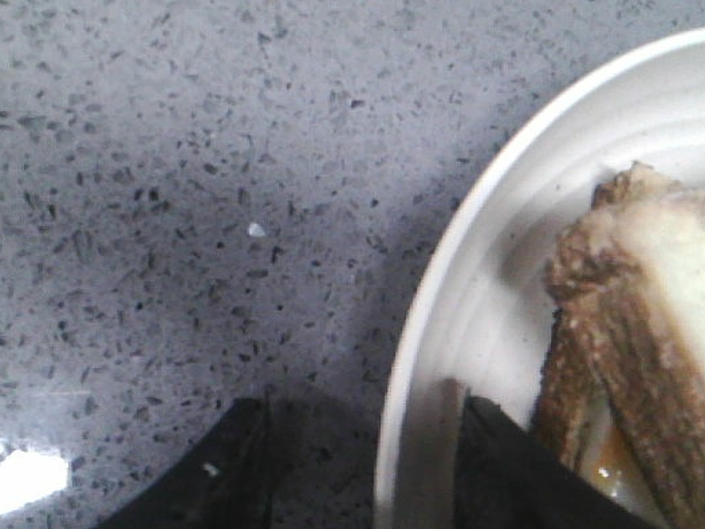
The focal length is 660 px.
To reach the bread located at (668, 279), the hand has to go right.
